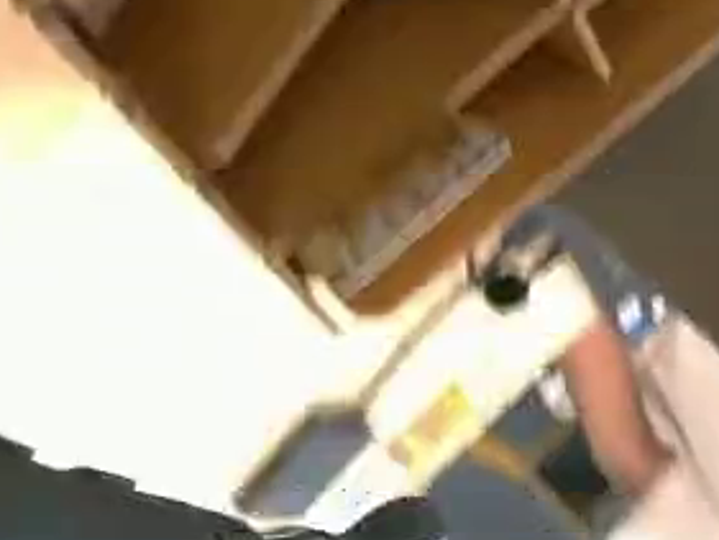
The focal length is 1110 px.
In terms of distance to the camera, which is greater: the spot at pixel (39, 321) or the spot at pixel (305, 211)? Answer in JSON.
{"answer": "spot at pixel (39, 321)"}
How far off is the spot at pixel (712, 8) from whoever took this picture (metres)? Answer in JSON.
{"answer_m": 0.301}
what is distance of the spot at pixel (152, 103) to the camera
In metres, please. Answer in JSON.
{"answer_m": 0.291}
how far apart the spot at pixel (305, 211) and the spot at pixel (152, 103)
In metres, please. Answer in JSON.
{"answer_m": 0.046}
